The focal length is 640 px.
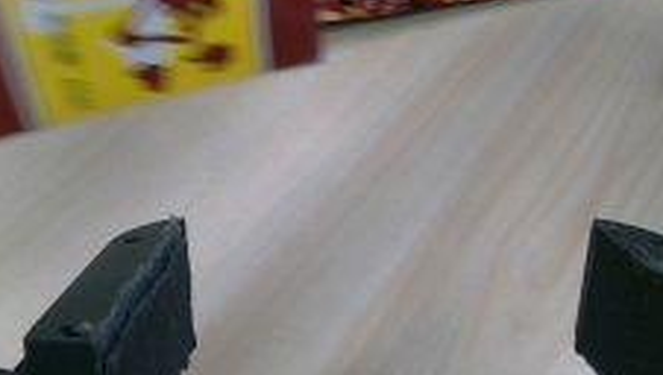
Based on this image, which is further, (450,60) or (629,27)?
(629,27)

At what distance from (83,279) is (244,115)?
0.125 m

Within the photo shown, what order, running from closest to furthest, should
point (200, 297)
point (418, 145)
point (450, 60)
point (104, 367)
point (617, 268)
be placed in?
point (104, 367) → point (617, 268) → point (200, 297) → point (418, 145) → point (450, 60)

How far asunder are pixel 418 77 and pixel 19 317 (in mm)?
142

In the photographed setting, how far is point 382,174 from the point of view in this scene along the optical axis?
0.193m

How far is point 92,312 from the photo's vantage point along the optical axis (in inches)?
2.82

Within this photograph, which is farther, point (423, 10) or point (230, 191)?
point (423, 10)

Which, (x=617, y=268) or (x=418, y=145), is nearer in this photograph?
(x=617, y=268)

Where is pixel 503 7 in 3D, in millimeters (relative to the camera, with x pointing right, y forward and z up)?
(65, 245, 68)

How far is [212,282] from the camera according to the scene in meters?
0.166

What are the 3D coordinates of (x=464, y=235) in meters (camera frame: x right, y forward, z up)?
(0.039, 0.184, -0.014)

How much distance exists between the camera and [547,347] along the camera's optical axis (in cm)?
16.7

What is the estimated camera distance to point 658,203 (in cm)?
19.9

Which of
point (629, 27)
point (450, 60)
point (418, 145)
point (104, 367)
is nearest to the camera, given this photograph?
point (104, 367)

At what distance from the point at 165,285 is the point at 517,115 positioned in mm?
157

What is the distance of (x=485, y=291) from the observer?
0.174 m

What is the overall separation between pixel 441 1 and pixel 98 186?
137 mm

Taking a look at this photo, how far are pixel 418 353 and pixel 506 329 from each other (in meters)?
0.026

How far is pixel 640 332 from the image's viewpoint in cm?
8.6

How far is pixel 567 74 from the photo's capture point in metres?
0.228

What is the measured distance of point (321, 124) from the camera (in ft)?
0.662

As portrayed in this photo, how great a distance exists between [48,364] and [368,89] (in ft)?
0.525

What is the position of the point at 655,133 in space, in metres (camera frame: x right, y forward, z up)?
(0.110, 0.216, 0.018)
